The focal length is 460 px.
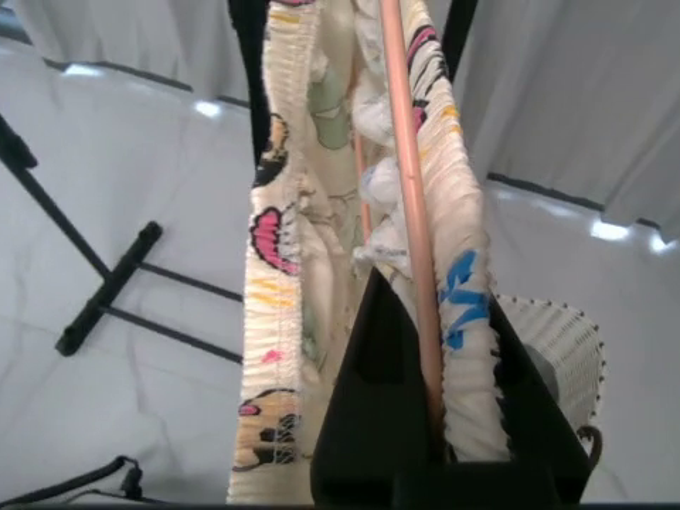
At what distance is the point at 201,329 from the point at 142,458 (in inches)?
12.56

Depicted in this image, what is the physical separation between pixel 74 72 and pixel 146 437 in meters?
1.296

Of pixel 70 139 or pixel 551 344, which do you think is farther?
pixel 70 139

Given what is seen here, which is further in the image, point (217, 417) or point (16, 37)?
point (16, 37)

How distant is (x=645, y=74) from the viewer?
109.5 centimetres

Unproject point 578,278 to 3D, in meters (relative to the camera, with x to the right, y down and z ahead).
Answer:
(0.736, 0.072, 1.345)

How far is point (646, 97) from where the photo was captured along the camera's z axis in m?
1.139

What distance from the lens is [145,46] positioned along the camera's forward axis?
158.4 cm

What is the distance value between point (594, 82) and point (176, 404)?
1335 millimetres

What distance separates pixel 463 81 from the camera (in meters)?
1.256

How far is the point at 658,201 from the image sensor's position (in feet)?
4.411

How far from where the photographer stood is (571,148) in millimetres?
1337

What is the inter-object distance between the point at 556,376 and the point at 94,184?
1.372 m

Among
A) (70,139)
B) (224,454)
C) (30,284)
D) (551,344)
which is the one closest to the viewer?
(551,344)

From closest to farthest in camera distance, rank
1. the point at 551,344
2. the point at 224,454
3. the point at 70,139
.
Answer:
the point at 551,344
the point at 224,454
the point at 70,139

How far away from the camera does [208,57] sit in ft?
4.927

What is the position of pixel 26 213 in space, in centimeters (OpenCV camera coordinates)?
(-88.7, -11.9, 137.5)

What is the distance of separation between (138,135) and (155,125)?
0.210 feet

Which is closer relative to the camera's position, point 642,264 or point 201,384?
point 201,384

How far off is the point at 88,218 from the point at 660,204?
5.688 feet

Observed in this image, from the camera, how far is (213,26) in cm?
143.0

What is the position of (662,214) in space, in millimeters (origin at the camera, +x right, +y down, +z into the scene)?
(1038, -130, 1377)

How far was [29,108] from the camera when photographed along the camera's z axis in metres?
1.580
